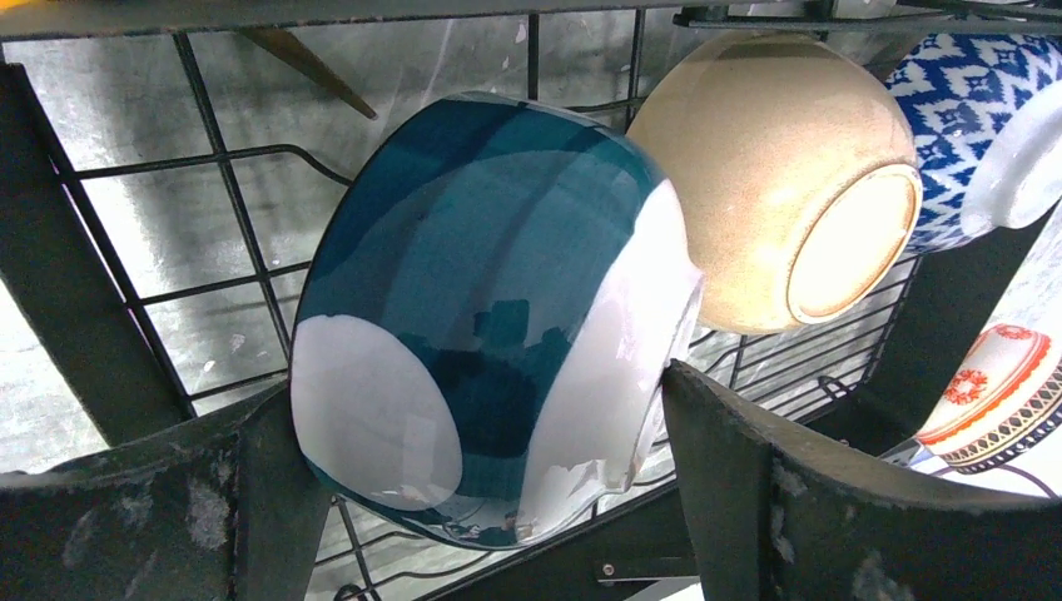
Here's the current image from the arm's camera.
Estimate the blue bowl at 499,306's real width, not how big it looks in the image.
7.2 centimeters

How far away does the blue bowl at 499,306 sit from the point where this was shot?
9.1 centimeters

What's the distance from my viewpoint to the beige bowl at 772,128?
15.9 centimeters

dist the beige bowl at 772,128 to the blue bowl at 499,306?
11.6 centimeters

